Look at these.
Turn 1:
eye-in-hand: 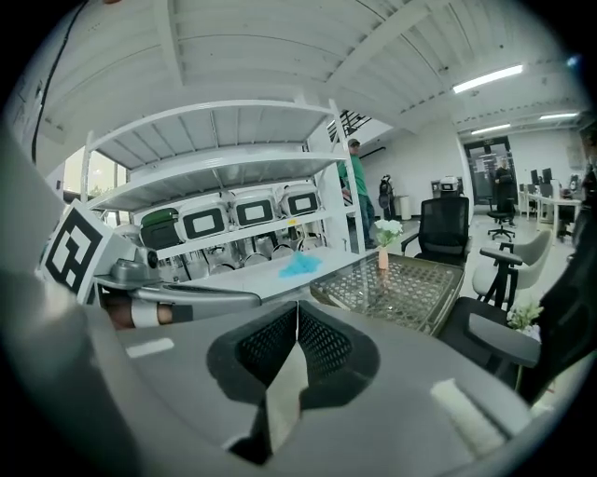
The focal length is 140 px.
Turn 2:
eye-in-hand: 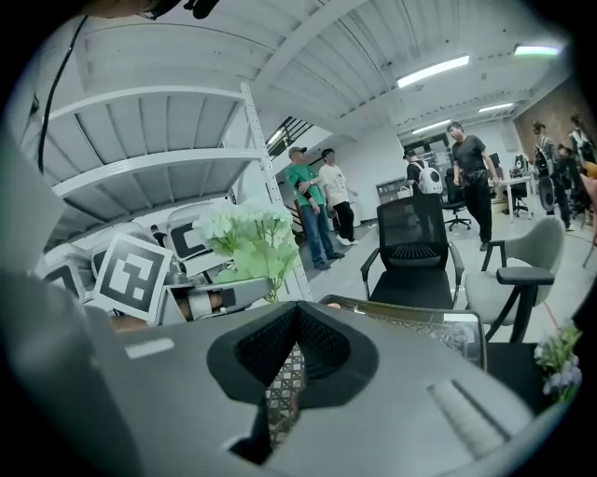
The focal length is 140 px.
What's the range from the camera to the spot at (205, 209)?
approx. 24.1 inches
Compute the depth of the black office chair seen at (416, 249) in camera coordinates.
approx. 33.0 inches
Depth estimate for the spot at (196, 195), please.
approx. 34.7 inches
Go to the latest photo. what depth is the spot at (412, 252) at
approx. 33.9 inches
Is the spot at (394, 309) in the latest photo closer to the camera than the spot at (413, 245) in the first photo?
yes
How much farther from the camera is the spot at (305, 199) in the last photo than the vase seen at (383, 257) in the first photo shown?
41.5 inches
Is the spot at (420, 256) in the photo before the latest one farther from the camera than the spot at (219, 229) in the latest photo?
yes
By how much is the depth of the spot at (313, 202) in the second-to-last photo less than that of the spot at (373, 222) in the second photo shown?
106.7 inches
